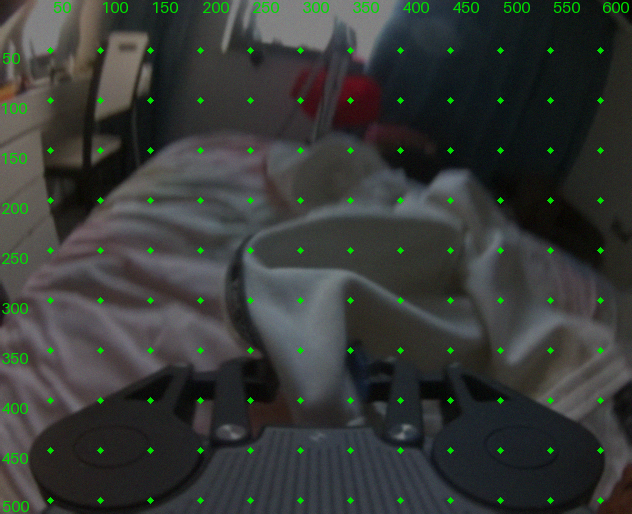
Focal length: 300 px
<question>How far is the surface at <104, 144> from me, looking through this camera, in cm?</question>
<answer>roughly 106.8 centimetres</answer>
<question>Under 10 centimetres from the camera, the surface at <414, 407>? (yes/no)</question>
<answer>yes</answer>
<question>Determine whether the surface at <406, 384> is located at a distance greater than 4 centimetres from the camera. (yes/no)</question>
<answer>yes</answer>
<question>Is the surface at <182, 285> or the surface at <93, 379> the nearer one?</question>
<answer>the surface at <93, 379></answer>
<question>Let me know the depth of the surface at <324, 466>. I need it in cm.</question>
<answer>roughly 5.1 centimetres</answer>
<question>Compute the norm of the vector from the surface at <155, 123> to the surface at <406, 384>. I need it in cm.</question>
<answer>roughly 204.9 centimetres</answer>
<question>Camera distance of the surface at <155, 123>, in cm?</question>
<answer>roughly 148.8 centimetres</answer>
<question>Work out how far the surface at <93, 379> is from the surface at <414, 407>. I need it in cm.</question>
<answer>roughly 21.1 centimetres</answer>
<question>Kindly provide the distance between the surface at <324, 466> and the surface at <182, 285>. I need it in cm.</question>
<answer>roughly 21.9 centimetres</answer>
